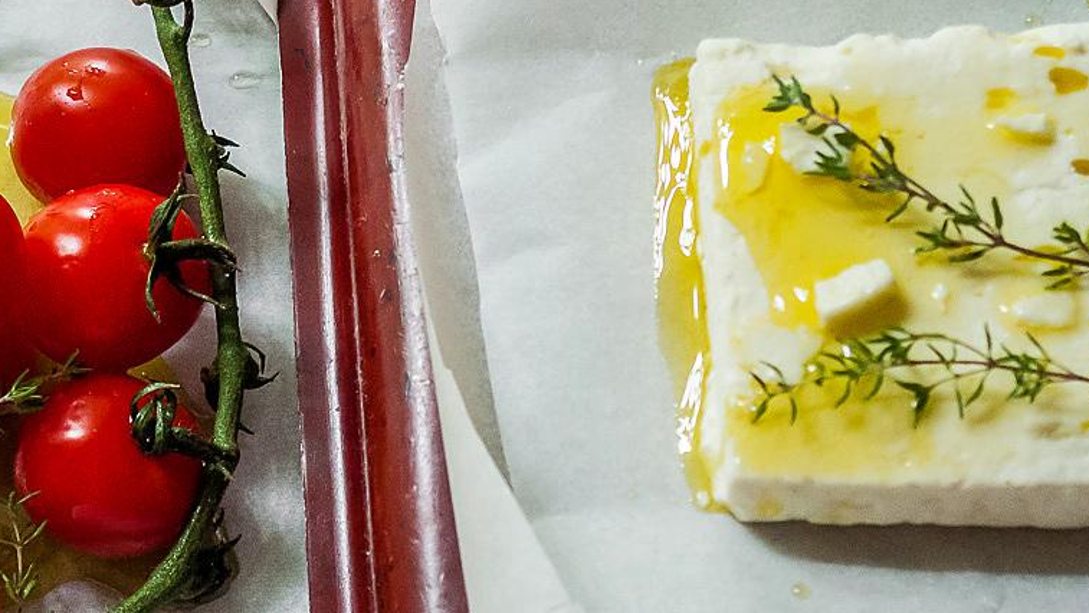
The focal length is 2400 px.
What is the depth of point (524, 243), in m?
0.406
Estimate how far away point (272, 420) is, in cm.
44.9
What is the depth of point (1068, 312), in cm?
38.5
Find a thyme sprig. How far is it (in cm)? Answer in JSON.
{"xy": [954, 376], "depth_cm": 38.3}
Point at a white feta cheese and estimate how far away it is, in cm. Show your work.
Position in the image: (850, 246)
Edge pixels: (899, 39), (927, 523)
Size in pixels = sqrt((927 - 899)**2 + (523 - 39)**2) = 485 px
Physical size ~ 7.9 cm
Distance from the camera = focal length * physical size / size in pixels = 2400 * 7.9 / 485 = 39.1 cm
